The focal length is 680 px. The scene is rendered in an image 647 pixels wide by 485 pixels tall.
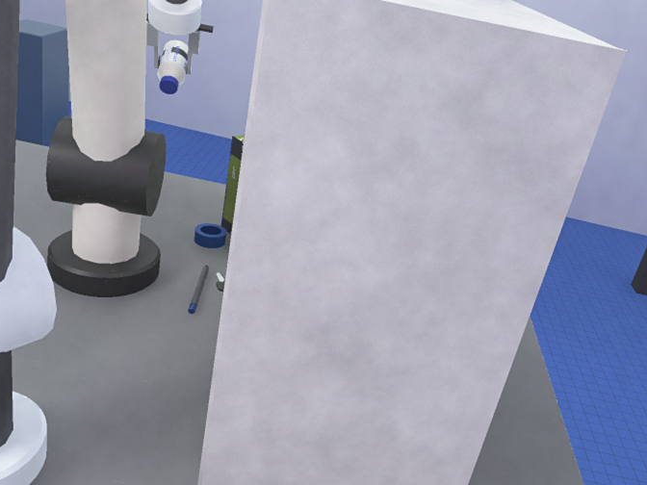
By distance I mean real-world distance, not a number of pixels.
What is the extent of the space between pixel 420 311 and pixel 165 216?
67.2 centimetres

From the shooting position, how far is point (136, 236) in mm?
892

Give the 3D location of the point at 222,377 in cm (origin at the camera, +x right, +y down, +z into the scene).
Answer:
(-8.1, 11.0, 55.3)

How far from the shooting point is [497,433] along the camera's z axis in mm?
761

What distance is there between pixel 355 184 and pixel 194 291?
493 millimetres

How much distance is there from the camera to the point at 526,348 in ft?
3.071

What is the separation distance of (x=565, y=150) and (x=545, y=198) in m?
0.038

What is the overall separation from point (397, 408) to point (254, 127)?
0.879 ft

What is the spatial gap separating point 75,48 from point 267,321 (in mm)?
400

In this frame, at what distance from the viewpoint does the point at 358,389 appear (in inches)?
22.09

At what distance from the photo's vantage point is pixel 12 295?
0.517 meters

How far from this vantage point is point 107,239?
2.826 feet

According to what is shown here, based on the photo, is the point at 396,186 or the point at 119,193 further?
the point at 119,193

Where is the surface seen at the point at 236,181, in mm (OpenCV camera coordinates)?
(-134, -94, 1052)

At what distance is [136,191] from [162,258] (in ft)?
0.613

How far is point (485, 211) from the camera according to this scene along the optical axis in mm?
491

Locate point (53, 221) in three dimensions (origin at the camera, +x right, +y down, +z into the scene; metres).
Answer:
(-0.400, -0.031, 1.024)

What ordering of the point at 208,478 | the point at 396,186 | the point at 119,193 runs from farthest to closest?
the point at 119,193
the point at 208,478
the point at 396,186

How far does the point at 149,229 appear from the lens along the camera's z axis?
105.7 centimetres

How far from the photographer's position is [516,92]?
0.453m

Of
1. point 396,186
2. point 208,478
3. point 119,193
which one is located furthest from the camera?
point 119,193

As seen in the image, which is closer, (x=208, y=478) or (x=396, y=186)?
(x=396, y=186)
